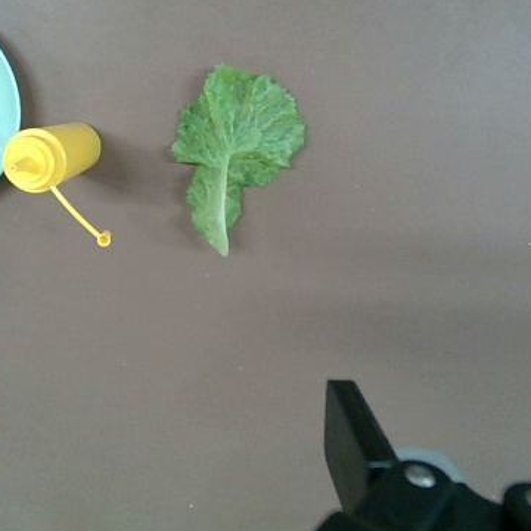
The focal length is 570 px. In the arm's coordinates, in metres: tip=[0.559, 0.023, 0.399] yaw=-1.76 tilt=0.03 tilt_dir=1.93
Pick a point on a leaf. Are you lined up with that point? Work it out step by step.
Leaf: at (242, 132)
Where the gripper would land: (197, 195)
Error right in the picture ~ 0.043 m
Error up in the picture ~ 0.058 m
Picture right, in the arm's axes = (cos(yaw), sin(yaw)) = (cos(-1.76), sin(-1.76)) = (-0.188, -0.982)
Picture up, in the arm's axes = (-sin(yaw), cos(yaw)) = (0.982, -0.188)
Move = error right * picture right + error up * picture up = 0.043 * (-0.188, -0.982) + 0.058 * (0.982, -0.188) = (0.049, -0.053) m
Goal = tip + move = (0.559, 0.023) + (0.049, -0.053) = (0.608, -0.030) m
Length of the move = sqrt(0.049**2 + (-0.053)**2) = 0.072 m
Lined up (within 0.02 m)? 0.072 >= 0.02, so no
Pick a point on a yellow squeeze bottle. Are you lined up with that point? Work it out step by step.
Yellow squeeze bottle: at (44, 157)
Where the gripper would land: (197, 195)
Error right in the picture ~ -0.104 m
Error up in the picture ~ 0.048 m
Picture right, in the arm's axes = (cos(yaw), sin(yaw)) = (cos(-1.76), sin(-1.76)) = (-0.188, -0.982)
Picture up, in the arm's axes = (-sin(yaw), cos(yaw)) = (0.982, -0.188)
Move = error right * picture right + error up * picture up = -0.104 * (-0.188, -0.982) + 0.048 * (0.982, -0.188) = (0.067, 0.093) m
Goal = tip + move = (0.559, 0.023) + (0.067, 0.093) = (0.626, 0.116) m
Length of the move = sqrt(0.067**2 + 0.093**2) = 0.115 m
Lined up (within 0.02 m)? 0.115 >= 0.02, so no
